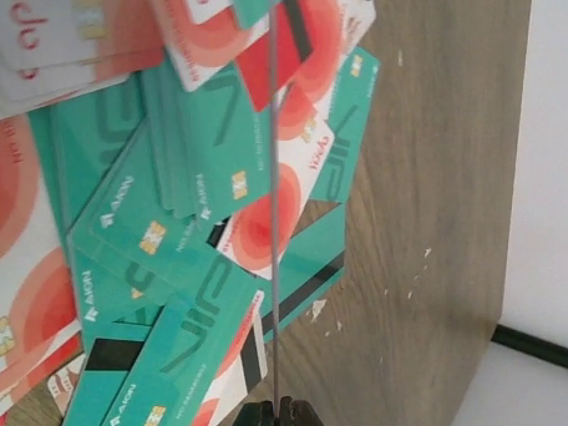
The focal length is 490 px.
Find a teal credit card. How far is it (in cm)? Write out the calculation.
Pixel: (356, 81)
Opposite edges: (329, 201), (363, 50)
Apparent size = sqrt((363 - 329)**2 + (201 - 50)**2) = 155 px
Physical size ~ 8.5 cm
Distance = focal length * physical size / apparent size = 490 * 8.5 / 155 = 26.9 cm
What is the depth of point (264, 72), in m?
0.200
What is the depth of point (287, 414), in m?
0.085
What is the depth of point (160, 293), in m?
0.187
